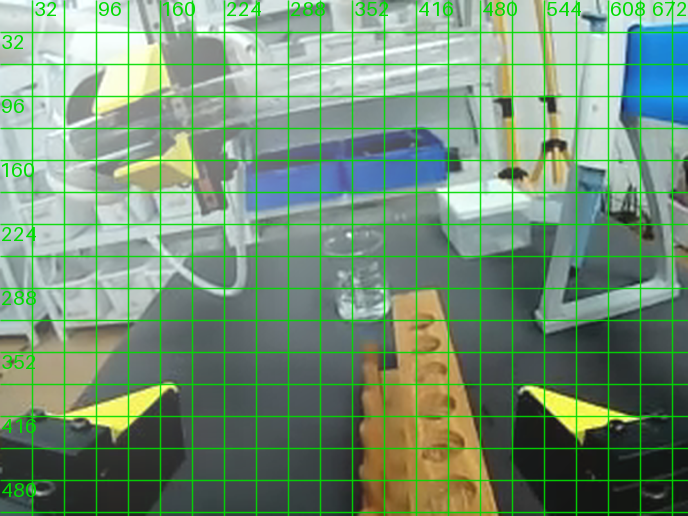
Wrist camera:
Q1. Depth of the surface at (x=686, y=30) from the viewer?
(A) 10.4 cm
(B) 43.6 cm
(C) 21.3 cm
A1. (C)

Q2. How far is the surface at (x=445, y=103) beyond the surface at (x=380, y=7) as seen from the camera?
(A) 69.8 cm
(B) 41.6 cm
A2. (B)

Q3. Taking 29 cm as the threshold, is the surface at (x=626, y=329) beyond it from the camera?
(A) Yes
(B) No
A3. (A)

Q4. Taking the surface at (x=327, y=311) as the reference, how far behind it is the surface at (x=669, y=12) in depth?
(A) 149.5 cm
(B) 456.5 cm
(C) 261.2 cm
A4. (A)

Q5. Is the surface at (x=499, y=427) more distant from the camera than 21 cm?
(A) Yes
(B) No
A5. (A)

